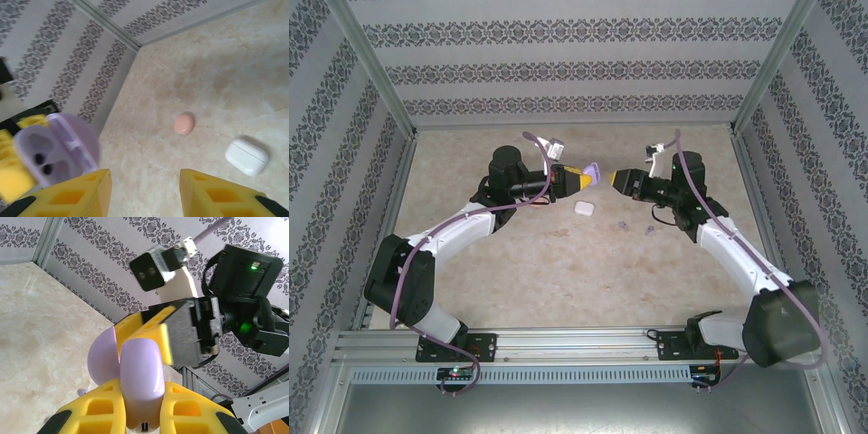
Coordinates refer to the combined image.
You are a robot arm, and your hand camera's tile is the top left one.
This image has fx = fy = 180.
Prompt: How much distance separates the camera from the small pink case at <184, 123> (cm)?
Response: 40.0cm

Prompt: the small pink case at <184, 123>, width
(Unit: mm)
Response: 46mm

